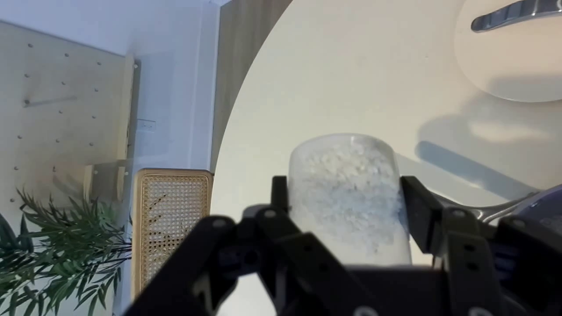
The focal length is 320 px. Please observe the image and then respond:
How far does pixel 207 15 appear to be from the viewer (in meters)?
2.378

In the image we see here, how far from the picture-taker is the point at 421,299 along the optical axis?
3.31 inches

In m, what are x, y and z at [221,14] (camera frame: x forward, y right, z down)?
(2.409, -0.462, -1.081)

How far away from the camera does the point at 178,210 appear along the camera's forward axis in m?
1.118

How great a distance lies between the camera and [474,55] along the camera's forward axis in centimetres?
42.9

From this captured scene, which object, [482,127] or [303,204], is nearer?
[303,204]

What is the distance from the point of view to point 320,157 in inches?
6.46

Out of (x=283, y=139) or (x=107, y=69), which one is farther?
(x=107, y=69)

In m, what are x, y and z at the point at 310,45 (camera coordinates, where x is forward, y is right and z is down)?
(0.672, 0.055, -0.236)

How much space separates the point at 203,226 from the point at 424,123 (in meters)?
0.445

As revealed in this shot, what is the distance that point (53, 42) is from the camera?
1723 mm

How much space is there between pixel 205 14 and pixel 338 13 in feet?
6.636

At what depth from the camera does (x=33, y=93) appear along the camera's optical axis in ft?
5.459

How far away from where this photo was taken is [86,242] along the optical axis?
148.9cm

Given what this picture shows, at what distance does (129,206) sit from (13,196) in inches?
21.87

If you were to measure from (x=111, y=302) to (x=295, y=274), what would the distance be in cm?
196.5

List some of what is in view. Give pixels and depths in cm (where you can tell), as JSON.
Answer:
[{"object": "clear colourless cup", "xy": [347, 197]}, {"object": "pot", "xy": [542, 206], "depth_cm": 29.0}]

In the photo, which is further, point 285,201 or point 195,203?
point 195,203
